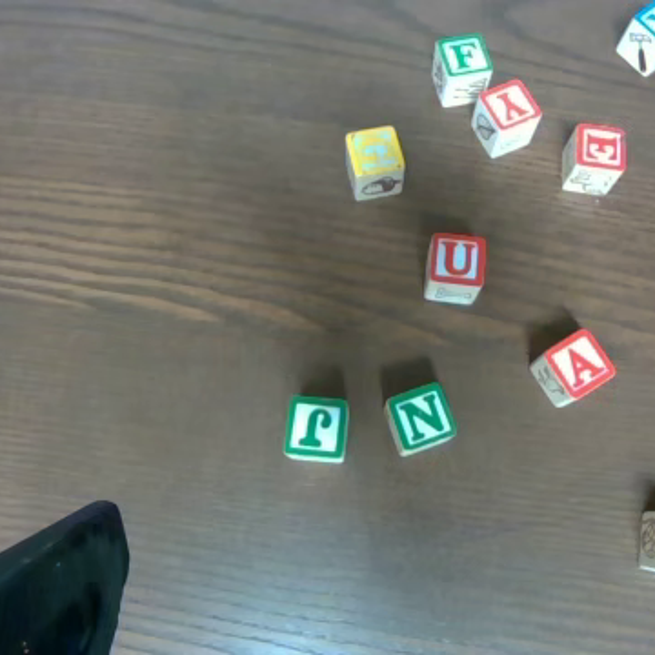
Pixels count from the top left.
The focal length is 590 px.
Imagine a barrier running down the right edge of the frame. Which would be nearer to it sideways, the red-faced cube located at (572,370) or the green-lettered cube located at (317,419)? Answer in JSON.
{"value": "the red-faced cube"}
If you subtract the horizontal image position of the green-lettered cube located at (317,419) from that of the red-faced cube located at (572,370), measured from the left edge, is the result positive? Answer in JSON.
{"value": "yes"}
